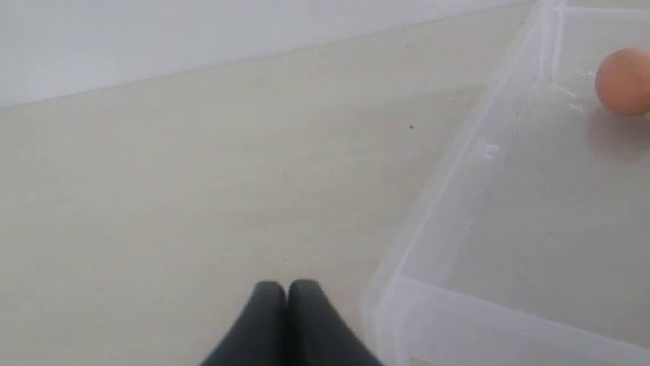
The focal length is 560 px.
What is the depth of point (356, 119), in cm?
48.7
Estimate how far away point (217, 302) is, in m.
0.347
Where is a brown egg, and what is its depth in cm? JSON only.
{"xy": [627, 72], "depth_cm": 39.8}
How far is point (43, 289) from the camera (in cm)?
39.3
